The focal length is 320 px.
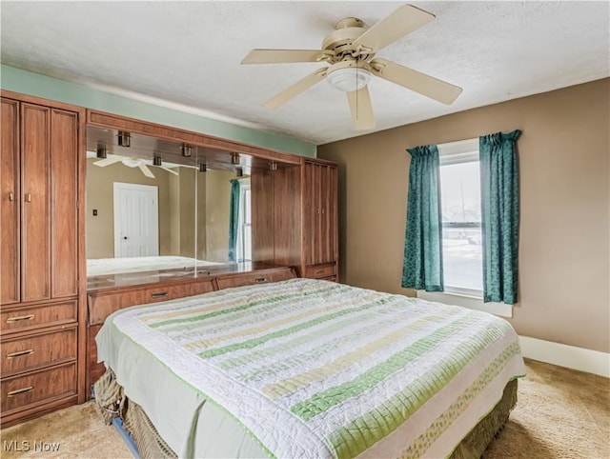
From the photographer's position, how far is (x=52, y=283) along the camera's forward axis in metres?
2.27

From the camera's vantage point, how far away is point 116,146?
115 inches

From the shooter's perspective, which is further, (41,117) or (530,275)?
(530,275)

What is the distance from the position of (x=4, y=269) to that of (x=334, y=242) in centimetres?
330

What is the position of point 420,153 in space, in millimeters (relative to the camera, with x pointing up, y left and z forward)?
(891, -1361, 3791)

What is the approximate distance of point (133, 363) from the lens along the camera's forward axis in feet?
5.29

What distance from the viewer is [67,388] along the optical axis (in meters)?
2.31

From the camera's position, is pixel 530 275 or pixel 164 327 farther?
pixel 530 275

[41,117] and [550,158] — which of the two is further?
[550,158]

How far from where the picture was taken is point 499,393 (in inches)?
69.4

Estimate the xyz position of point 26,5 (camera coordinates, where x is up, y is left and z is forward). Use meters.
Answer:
(1.25, 1.55, 1.80)

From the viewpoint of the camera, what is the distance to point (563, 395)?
2477 mm

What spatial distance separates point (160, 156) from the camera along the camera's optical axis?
3.34m

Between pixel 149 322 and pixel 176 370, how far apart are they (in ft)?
2.18

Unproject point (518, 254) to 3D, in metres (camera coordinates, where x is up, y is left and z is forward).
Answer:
(-0.25, -2.13, 3.21)

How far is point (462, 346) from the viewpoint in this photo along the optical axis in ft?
5.27

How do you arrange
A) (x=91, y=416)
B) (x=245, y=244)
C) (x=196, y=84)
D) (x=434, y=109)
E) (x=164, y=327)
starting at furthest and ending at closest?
(x=245, y=244)
(x=434, y=109)
(x=196, y=84)
(x=91, y=416)
(x=164, y=327)

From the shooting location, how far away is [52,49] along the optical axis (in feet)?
7.32

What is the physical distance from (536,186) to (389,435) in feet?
9.96

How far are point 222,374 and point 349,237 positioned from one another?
3532 mm

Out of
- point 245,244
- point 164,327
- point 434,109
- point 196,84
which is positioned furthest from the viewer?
point 245,244

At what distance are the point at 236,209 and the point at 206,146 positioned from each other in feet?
3.58

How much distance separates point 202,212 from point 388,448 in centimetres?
324
